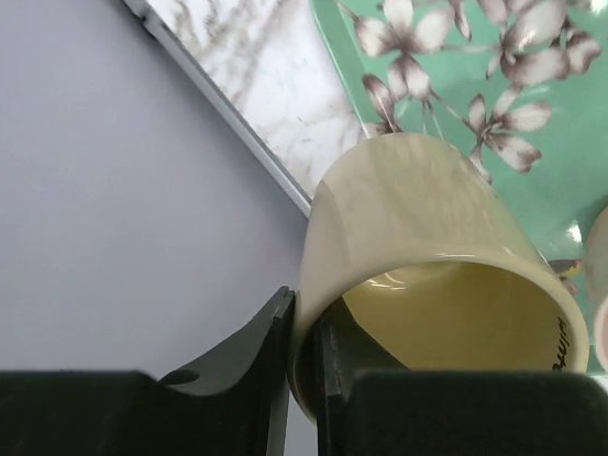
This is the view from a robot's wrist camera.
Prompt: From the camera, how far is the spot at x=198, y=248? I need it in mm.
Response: 276 mm

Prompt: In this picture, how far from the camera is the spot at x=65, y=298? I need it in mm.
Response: 210 mm

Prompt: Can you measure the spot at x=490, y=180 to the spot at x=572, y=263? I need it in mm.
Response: 70 mm

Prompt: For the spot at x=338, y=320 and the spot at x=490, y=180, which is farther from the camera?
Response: the spot at x=490, y=180

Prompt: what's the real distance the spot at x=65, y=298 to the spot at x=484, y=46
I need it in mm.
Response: 250 mm

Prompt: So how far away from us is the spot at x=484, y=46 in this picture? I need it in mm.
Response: 229 mm

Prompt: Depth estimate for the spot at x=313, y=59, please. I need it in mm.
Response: 282 mm

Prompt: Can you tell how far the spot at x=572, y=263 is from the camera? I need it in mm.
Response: 249 mm

